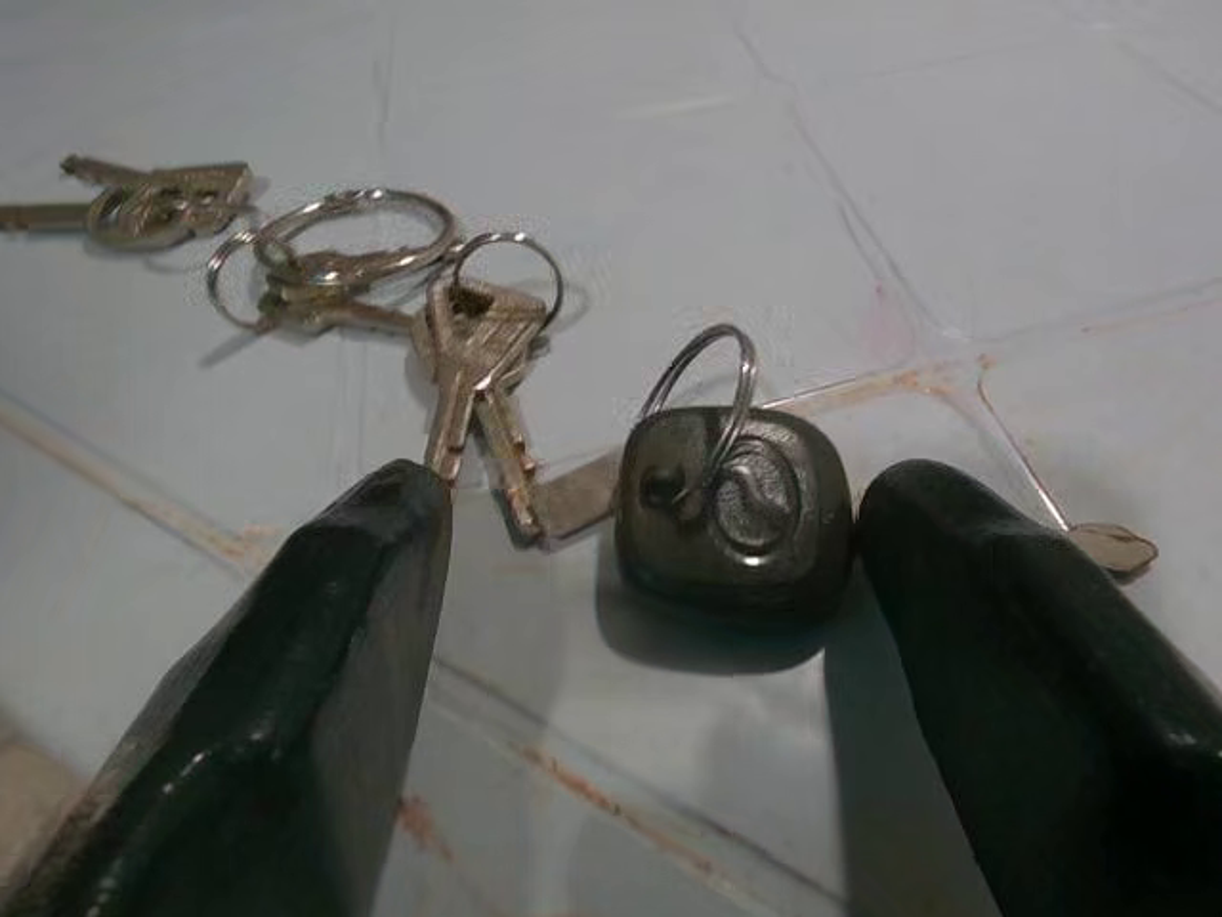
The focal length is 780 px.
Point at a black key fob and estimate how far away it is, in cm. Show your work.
Location: (745, 545)
Edges: (618, 510), (851, 522)
Size in pixels = sqrt((851 - 618)^2 + (522 - 510)^2) = 233 px
Real size: about 2.9 cm
Depth = focal length * real size / size in pixels = 780 * 2.9 / 233 = 9.7 cm
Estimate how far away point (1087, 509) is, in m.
0.112
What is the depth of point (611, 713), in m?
0.096
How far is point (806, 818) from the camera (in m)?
0.086
